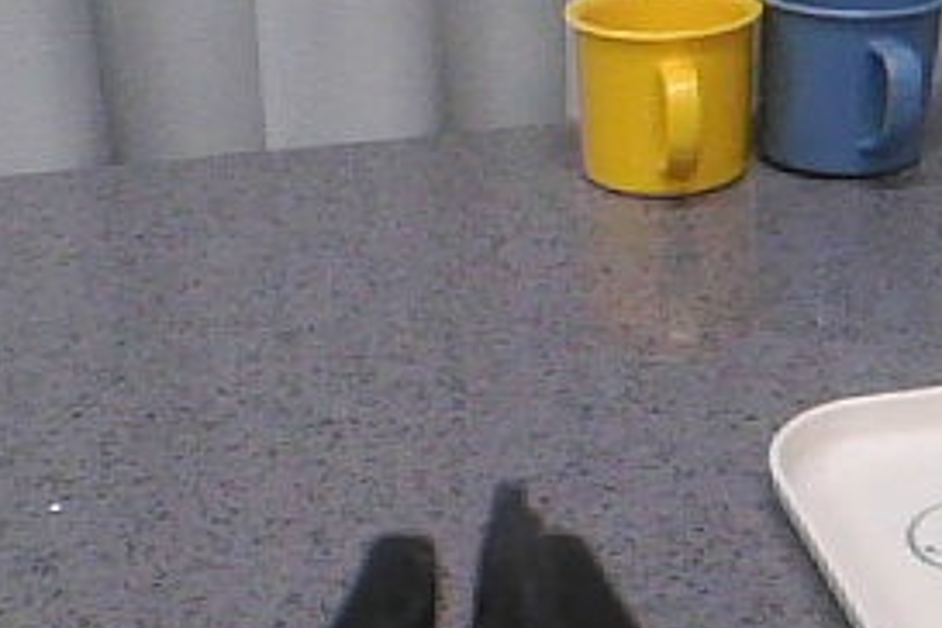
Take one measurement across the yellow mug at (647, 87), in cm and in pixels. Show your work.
Physical size ≈ 6.5 cm
Endpoints: (581, 87), (750, 87)
Apparent size = 750 - 581 = 169 px
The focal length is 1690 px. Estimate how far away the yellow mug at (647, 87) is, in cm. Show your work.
Distance = focal length * physical size / apparent size = 1690 * 6.5 / 169 = 65.0 cm
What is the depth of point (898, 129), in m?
0.652
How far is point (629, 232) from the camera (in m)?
0.635
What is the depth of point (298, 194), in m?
0.688
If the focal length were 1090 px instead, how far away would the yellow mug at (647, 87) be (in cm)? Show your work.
Distance = focal length * physical size / apparent size = 1090 * 6.5 / 169 = 41.9 cm
